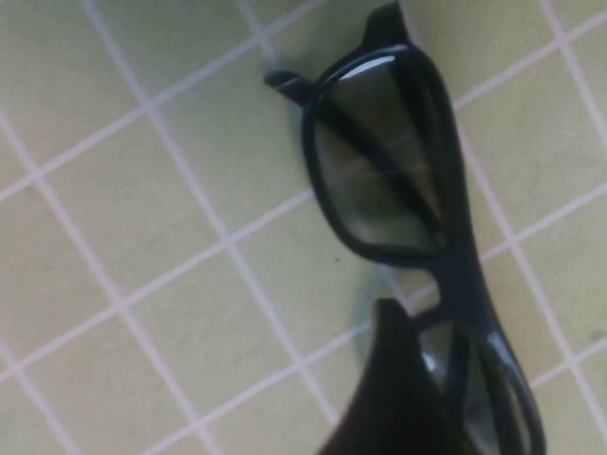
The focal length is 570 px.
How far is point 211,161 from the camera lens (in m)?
0.172

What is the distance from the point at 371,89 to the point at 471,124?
0.106 feet

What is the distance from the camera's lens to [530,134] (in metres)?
0.174

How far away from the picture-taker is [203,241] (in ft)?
0.579

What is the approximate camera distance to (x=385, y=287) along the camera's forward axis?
182 millimetres

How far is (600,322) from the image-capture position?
0.187 m

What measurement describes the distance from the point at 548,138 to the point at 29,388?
17.7 centimetres

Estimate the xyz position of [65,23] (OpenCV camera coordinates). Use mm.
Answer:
(-67, -61, 165)

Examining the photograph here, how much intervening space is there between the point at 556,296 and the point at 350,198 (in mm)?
73

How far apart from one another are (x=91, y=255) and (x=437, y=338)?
0.111 m

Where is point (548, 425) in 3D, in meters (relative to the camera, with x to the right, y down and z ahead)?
(0.082, 0.062, 0.193)

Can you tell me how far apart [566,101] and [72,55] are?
145 mm

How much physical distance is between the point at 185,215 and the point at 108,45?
0.174 feet

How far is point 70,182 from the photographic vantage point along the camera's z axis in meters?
0.172

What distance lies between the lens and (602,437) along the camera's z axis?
194 mm

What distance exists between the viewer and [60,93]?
167mm

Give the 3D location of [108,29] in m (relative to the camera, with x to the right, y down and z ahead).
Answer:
(-0.055, -0.060, 0.165)

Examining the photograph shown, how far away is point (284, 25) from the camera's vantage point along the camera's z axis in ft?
0.546
